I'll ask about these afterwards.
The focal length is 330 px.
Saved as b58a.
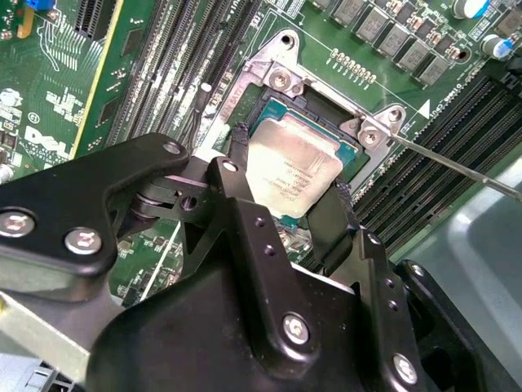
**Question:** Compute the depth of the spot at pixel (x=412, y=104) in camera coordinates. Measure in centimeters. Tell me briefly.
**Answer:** Maybe 13.7 cm.

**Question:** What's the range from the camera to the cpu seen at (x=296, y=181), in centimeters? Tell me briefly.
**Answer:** Around 14.7 cm.

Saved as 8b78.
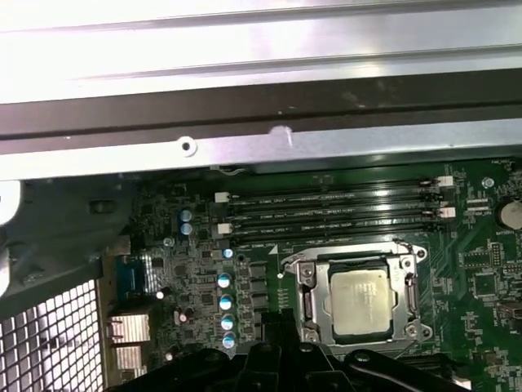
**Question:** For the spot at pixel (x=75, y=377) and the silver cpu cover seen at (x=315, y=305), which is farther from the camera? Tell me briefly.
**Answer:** The silver cpu cover seen at (x=315, y=305), it's more distant.

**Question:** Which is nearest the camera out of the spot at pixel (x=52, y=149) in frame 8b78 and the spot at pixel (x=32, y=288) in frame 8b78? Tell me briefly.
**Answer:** The nearer one is the spot at pixel (x=52, y=149) in frame 8b78.

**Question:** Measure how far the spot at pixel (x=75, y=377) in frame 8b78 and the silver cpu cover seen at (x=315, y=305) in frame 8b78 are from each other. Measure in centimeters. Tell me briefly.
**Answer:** Estimated: 14.5 cm.

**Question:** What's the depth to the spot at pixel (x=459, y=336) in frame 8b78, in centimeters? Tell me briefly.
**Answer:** It's about 22.7 cm away.

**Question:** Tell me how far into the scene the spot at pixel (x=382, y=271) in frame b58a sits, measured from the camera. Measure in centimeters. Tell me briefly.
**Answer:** Somewhere near 9.7 cm.

